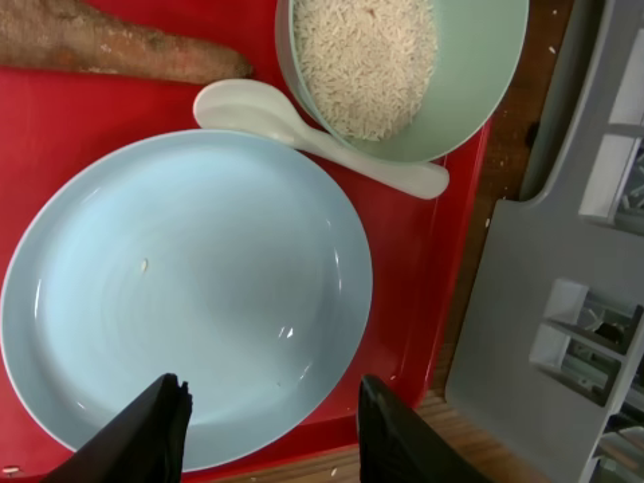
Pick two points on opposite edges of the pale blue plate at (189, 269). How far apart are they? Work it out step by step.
Real span ≈ 18.1 cm
Edge pixels: (11, 264), (363, 329)
Apparent span = √((363 − 11)² + (329 − 264)²) = 358 px
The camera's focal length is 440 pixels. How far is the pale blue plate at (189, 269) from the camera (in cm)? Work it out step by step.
Distance = focal length × real span ÷ apparent span = 440 × 18.1 ÷ 358 = 22.2 cm
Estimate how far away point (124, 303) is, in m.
0.215
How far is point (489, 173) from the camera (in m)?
0.282
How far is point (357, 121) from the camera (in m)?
0.219
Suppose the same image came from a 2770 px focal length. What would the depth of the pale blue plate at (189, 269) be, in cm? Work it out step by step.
Distance = focal length × real span ÷ apparent span = 2770 × 18.1 ÷ 358 = 140.0 cm
